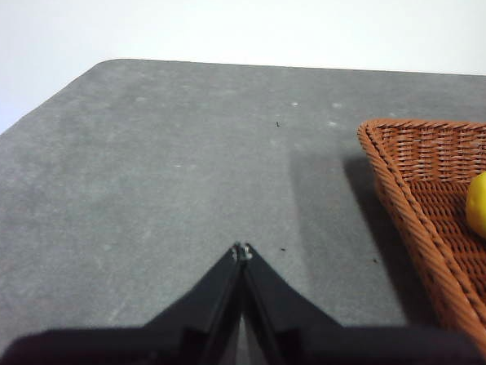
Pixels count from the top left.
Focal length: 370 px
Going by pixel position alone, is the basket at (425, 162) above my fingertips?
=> Yes.
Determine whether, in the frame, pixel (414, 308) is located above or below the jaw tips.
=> Below.
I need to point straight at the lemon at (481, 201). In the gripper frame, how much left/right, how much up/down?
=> Right: 18.7 cm / down: 4.5 cm.
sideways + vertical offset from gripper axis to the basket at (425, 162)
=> Right: 18.8 cm / down: 4.4 cm.
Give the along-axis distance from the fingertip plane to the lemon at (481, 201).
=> 15.2 cm.
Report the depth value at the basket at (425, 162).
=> 38.1 cm.
